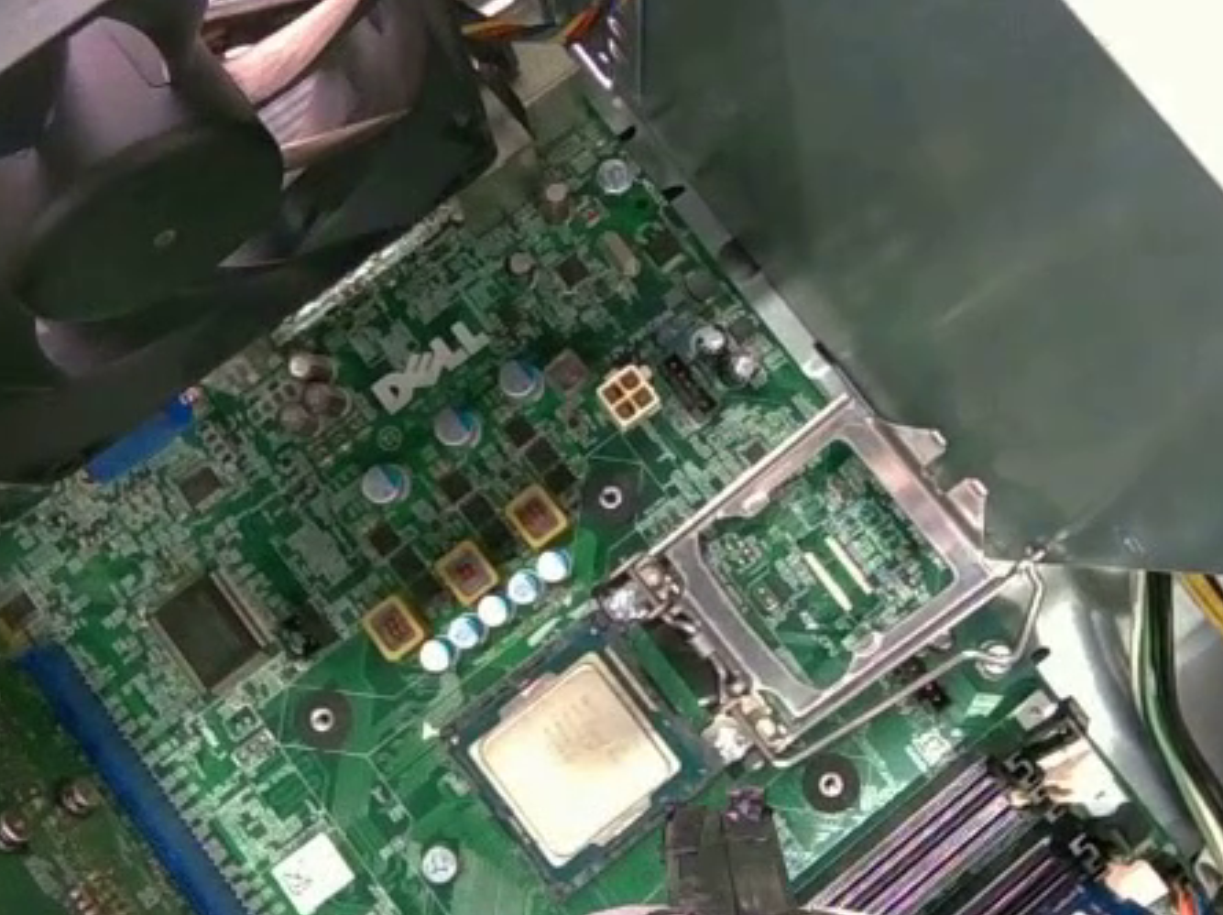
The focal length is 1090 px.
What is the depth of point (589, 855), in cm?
22.0
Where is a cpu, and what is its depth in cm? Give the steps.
Location: (578, 754)
Opposite edges: (511, 810), (640, 711)
Apparent span = √((640 − 511)² + (810 − 711)²) = 163 px
Physical span ≈ 3.3 cm
Depth = focal length × physical span / apparent span = 1090 × 3.3 / 163 = 22.1 cm
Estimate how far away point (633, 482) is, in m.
0.23
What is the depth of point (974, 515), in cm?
20.6
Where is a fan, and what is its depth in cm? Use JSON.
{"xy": [136, 86], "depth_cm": 12.3}
